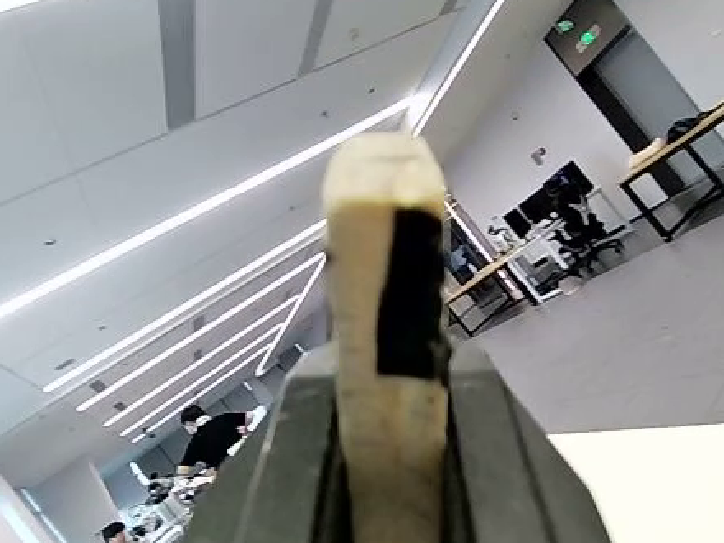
Prompt: Estimate the distance from the camera to the surface at [346, 382].
(A) 0.064 m
(B) 0.114 m
Response: (A)

Prompt: Please report the distance between the lens and the surface at [349, 519].
(A) 0.152 m
(B) 0.104 m
(C) 0.071 m
Response: (C)

Prompt: Between the surface at [384, 430] and the surface at [453, 382], how far is it?
Response: 0.013 m.

Prompt: Work out how far the surface at [399, 430] is from the camera's viewpoint.
(A) 0.033 m
(B) 0.066 m
Response: (B)

Prompt: What depth would a depth sensor at the camera report for the surface at [384, 430]?
(A) 0.105 m
(B) 0.066 m
Response: (B)

Prompt: What's the camera's distance to the surface at [227, 473]?
(A) 0.106 m
(B) 0.168 m
(C) 0.067 m
(D) 0.265 m
Response: (C)

Prompt: Distance, the surface at [227, 473] to the surface at [349, 519]?
(A) 0.018 m
(B) 0.038 m
Response: (A)

Prompt: camera to the surface at [453, 382] distance pls
(A) 0.072 m
(B) 0.044 m
Response: (A)

